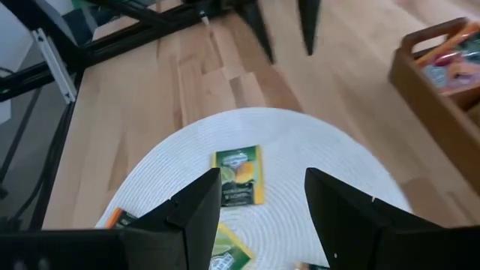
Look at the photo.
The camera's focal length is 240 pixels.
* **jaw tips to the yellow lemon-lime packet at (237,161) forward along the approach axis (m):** 0.183
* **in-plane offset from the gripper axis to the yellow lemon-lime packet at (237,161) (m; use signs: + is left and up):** (0.020, -0.084)
